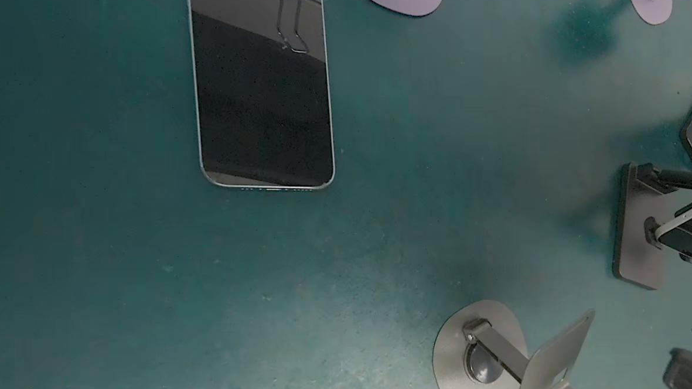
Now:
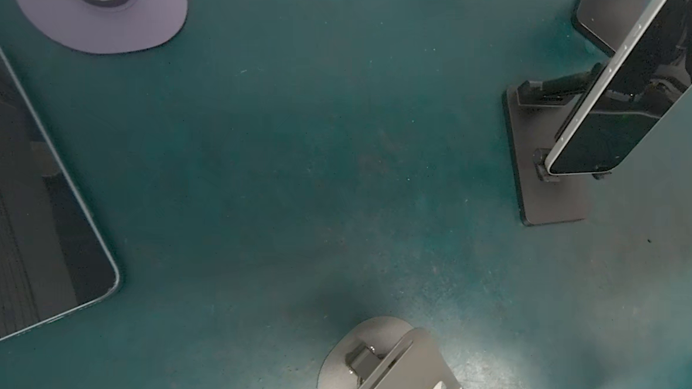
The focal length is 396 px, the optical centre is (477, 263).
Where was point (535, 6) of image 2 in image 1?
[658, 112]
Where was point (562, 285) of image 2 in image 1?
[625, 337]
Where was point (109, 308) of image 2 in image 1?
[313, 199]
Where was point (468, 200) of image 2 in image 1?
[580, 236]
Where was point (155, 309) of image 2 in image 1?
[343, 216]
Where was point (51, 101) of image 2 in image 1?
[329, 19]
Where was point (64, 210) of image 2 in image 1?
[311, 104]
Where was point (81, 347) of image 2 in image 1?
[279, 221]
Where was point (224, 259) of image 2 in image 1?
[403, 199]
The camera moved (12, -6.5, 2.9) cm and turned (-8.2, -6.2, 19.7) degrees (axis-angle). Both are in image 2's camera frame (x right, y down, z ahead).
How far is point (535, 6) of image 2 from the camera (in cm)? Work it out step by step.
Same point in image 1: (658, 112)
Lens distortion: small, but non-square pixels can throw off triangulation
Depth ≈ 36.8 cm
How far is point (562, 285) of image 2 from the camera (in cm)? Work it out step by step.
Same point in image 1: (625, 337)
Lens distortion: small
Corrected for the turn = (625, 337) rotated by (8.2, 6.2, -19.7) degrees = (682, 219)
Disparity in x = 682 - 562 = 120 px
Pixels from centre = 682 - 477 = 205 px
Depth = (focal length × move right - pixels from centre × move ahead) / disparity = (396 × 12 - 205 × 2.9) / 120 = (4752 - 594.5) / 120 = 4157.5 / 120 = 34.6 cm
